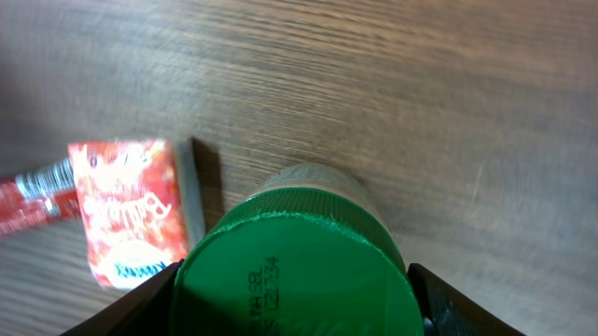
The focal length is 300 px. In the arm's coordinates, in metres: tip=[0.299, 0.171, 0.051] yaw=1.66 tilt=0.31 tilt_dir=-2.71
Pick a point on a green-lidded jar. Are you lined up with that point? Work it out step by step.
Green-lidded jar: pixel (293, 270)
Spot straight below the gripper: (295, 278)
Gap right in the picture ≈ 0.002 m
Gap up in the picture ≈ 0.013 m
Picture right, in the arm's axes = (cos(yaw), sin(yaw)) = (cos(1.66), sin(1.66)) = (-0.089, 0.996)
Picture up, in the arm's axes = (-sin(yaw), cos(yaw)) = (-0.996, -0.089)
Move = gap right · picture right + gap up · picture up = 0.002 · (-0.089, 0.996) + 0.013 · (-0.996, -0.089) = (-0.013, 0.001) m
Goal = tip + move = (0.299, 0.171) + (-0.013, 0.001) = (0.286, 0.172) m
Length of the move = √((-0.013)² + 0.001²) = 0.013 m
Lined up (within 0.02 m)? 0.013 < 0.02, so yes
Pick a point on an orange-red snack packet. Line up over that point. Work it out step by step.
Orange-red snack packet: pixel (123, 169)
Spot straight below the gripper: (295, 278)
Gap right in the picture ≈ -0.082 m
Gap up in the picture ≈ 0.027 m
Picture right, in the arm's axes = (cos(yaw), sin(yaw)) = (cos(1.66), sin(1.66)) = (-0.089, 0.996)
Picture up, in the arm's axes = (-sin(yaw), cos(yaw)) = (-0.996, -0.089)
Move = gap right · picture right + gap up · picture up = -0.082 · (-0.089, 0.996) + 0.027 · (-0.996, -0.089) = (-0.020, -0.084) m
Goal = tip + move = (0.299, 0.171) + (-0.020, -0.084) = (0.279, 0.087) m
Length of the move = √((-0.020)² + (-0.084)²) = 0.086 m
Lined up before the move (within 0.02 m)? 0.086 ≥ 0.02, so no
